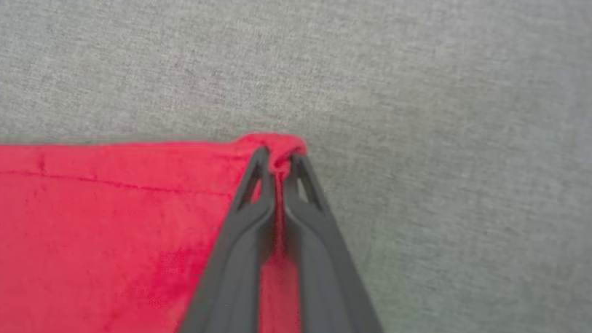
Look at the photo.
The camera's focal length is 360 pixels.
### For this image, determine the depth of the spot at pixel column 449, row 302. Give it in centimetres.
around 13.8 cm

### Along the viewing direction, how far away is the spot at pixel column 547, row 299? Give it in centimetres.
around 13.7 cm

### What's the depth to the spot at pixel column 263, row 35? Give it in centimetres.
around 15.1 cm

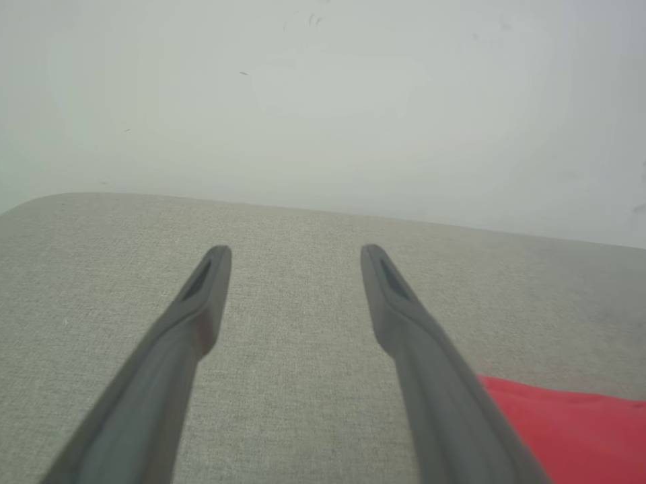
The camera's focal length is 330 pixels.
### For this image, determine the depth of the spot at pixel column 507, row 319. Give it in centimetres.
around 33.3 cm

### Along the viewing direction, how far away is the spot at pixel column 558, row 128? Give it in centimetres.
around 61.6 cm

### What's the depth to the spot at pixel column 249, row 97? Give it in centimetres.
around 56.5 cm

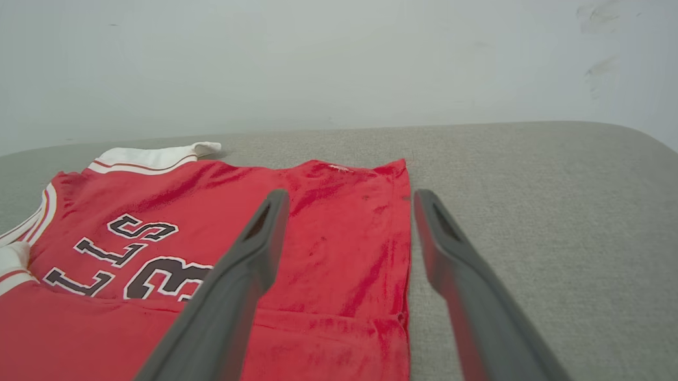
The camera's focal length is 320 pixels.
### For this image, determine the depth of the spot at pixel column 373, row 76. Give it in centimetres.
around 57.8 cm

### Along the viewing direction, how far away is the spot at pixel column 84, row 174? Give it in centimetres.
around 40.6 cm

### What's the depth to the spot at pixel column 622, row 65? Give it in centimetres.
around 50.0 cm

